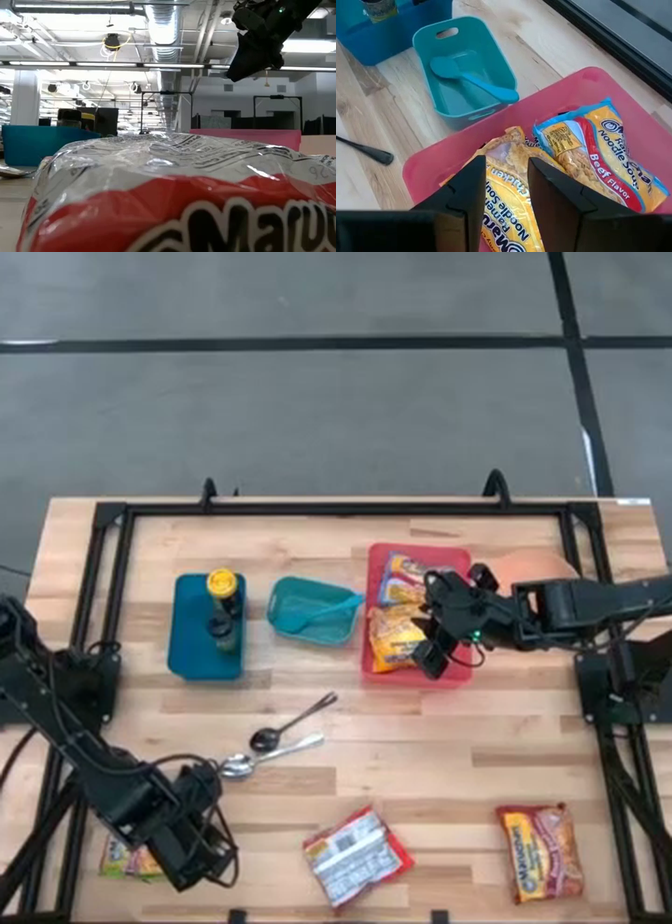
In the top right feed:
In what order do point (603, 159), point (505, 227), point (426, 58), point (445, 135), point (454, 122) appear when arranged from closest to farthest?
1. point (505, 227)
2. point (603, 159)
3. point (454, 122)
4. point (445, 135)
5. point (426, 58)

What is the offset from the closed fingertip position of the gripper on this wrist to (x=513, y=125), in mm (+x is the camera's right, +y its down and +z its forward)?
(10, -19, 167)

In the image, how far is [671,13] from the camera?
1859mm

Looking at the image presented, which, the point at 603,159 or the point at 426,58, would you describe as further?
the point at 426,58

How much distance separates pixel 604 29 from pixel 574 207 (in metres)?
0.400

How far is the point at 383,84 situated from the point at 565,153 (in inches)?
11.04

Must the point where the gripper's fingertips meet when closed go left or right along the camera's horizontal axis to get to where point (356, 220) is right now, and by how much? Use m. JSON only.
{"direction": "left", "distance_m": 0.025}

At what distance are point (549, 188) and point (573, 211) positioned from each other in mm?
16

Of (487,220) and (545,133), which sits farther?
(545,133)

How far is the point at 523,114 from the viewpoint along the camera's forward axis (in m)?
0.273

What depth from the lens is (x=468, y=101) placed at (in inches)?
12.80

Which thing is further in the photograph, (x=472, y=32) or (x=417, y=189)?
(x=472, y=32)

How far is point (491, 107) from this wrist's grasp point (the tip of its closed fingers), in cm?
15.4

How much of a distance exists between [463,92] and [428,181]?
0.139 metres

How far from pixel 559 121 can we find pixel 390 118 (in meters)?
0.227

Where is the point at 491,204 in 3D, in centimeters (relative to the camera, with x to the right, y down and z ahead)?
(-1.3, 7.9, 22.7)

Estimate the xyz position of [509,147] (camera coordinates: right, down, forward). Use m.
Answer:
(0.006, 0.024, 0.254)

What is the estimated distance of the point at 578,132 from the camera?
0.258 metres

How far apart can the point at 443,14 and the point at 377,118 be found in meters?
0.197

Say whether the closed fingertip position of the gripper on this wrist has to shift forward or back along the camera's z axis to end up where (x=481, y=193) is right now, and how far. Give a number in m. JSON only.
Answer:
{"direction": "back", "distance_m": 0.024}

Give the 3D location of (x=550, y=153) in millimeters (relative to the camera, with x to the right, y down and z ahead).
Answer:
(50, 30, 253)

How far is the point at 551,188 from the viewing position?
3.01 inches

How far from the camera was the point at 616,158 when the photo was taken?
0.798 feet

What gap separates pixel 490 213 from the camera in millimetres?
224

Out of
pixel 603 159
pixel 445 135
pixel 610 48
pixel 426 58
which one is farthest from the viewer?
pixel 610 48

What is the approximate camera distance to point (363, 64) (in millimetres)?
341

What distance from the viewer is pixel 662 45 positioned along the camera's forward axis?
169.6 centimetres
